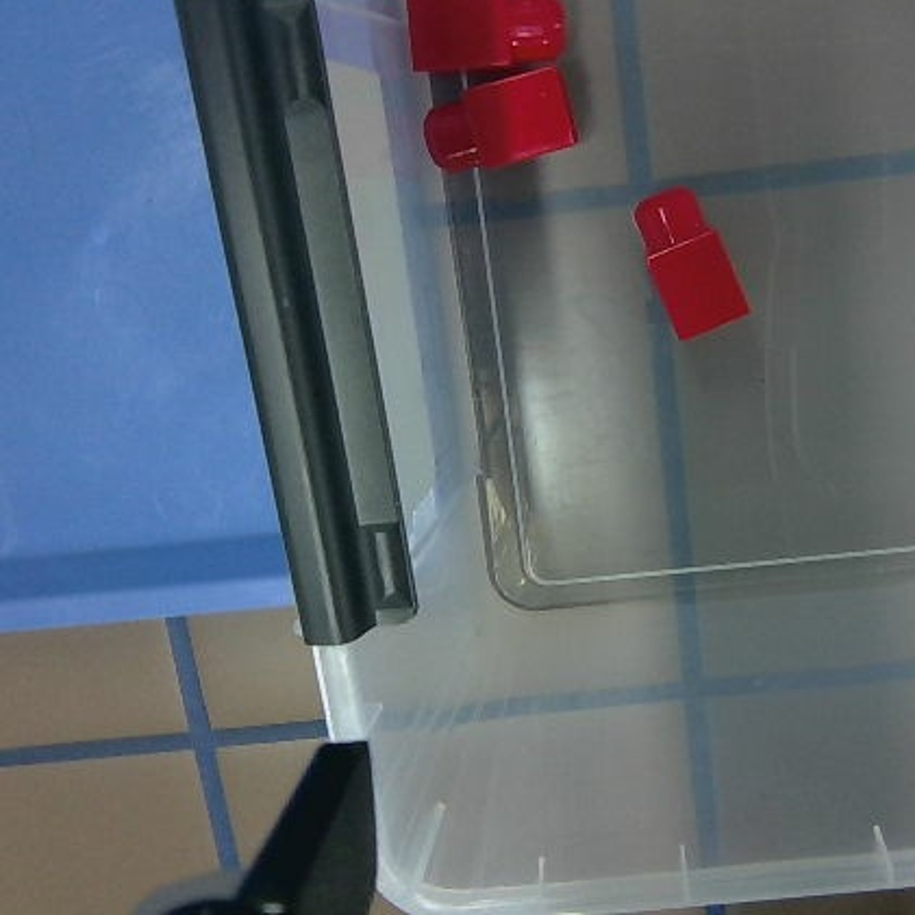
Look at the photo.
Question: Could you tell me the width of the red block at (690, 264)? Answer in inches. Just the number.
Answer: 1.2

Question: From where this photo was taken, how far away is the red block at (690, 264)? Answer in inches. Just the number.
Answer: 15.7

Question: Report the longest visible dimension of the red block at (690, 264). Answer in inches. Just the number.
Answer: 2.3

